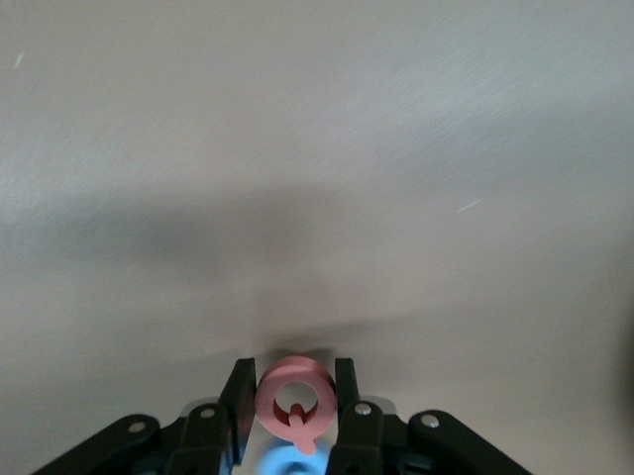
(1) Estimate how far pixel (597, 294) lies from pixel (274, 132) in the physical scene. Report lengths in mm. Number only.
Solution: 158
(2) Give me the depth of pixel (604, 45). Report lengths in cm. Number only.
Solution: 15.2
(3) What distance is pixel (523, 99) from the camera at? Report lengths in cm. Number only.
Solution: 15.5
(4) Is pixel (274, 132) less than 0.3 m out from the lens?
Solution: yes
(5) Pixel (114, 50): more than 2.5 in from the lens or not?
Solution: yes
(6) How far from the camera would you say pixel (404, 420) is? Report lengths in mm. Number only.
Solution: 177
